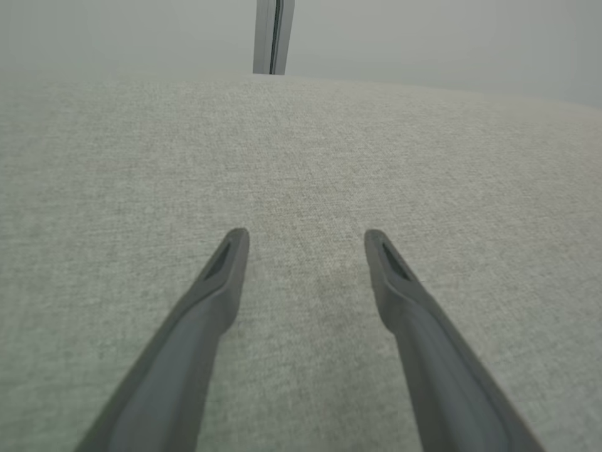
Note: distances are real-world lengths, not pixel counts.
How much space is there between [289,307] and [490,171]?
0.539ft

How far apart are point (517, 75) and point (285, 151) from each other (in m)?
0.769

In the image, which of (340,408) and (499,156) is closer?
(340,408)

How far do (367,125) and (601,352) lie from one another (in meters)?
0.174

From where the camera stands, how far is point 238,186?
0.149 m

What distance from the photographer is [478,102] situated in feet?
0.940

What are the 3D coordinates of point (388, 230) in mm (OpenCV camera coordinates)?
(41, 2, 142)

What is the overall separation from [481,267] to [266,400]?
0.106 meters

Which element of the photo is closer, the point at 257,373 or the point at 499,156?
the point at 257,373

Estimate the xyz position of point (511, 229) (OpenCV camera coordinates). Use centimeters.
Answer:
(11.1, 0.2, 15.5)

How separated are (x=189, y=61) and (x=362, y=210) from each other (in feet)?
1.646

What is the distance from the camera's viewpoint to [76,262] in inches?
4.39

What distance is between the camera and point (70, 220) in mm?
123

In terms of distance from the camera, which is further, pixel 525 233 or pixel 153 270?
pixel 525 233

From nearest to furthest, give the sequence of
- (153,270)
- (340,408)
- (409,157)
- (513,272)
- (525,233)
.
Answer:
(340,408) < (153,270) < (513,272) < (525,233) < (409,157)

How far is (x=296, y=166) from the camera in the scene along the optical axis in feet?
0.548

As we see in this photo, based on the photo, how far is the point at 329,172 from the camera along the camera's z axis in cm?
16.6

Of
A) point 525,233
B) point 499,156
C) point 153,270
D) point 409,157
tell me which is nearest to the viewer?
point 153,270

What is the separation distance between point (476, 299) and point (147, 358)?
118 millimetres

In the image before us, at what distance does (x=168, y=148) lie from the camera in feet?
0.540

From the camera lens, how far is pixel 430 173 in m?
0.179

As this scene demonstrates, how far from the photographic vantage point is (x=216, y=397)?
0.088m

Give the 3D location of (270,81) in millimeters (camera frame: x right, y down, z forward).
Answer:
(-25, -121, 255)
